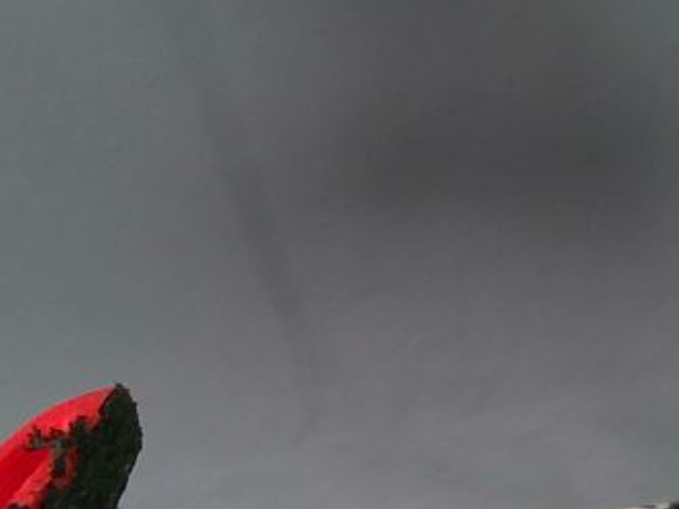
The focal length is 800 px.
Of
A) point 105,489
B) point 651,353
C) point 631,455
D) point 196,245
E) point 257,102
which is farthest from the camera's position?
point 631,455

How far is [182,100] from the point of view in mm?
206

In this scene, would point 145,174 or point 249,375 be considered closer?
point 145,174

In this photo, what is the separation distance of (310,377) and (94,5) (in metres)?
0.13

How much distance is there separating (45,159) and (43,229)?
2.1 cm

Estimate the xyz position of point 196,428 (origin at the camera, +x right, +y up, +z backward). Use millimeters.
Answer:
(-46, -57, -270)

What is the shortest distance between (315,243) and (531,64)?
7.8cm

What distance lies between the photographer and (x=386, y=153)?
0.21m

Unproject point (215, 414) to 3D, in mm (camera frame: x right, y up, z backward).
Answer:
(-39, -52, -267)

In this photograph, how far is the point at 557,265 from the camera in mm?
232

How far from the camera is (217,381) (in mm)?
259

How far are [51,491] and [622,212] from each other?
0.18 m

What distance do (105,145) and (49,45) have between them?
2.7 cm

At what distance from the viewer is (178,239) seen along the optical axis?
0.748 ft

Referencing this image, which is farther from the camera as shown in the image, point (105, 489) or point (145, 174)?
point (145, 174)

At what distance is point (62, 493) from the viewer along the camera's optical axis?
8.2 centimetres

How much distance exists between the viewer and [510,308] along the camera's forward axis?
24.2cm

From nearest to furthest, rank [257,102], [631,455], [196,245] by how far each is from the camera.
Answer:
1. [257,102]
2. [196,245]
3. [631,455]

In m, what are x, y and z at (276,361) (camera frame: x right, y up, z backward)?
(-0.019, -0.033, -0.255)

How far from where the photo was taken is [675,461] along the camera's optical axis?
0.28 m

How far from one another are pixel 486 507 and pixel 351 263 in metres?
0.12

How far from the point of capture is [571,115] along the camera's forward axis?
0.671 feet
